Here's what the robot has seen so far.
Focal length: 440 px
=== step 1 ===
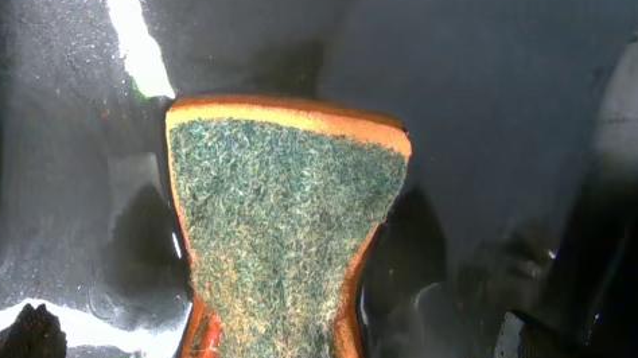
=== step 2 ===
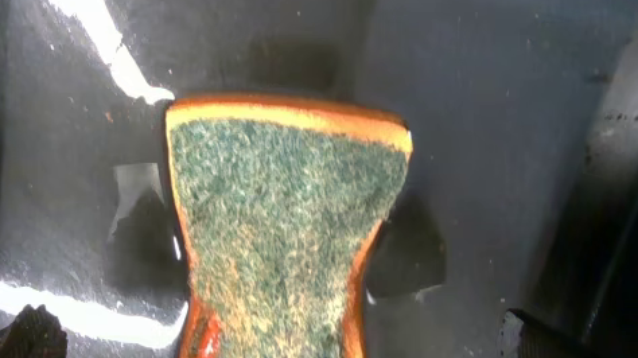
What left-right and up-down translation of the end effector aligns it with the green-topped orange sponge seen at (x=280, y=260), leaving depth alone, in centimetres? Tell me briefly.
Slide 0.1 cm to the right and 1.3 cm up.
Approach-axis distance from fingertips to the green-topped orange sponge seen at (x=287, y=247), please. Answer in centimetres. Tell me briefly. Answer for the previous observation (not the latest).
Roughly 0.9 cm.
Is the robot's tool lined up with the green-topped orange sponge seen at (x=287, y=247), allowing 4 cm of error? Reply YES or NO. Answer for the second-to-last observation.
YES
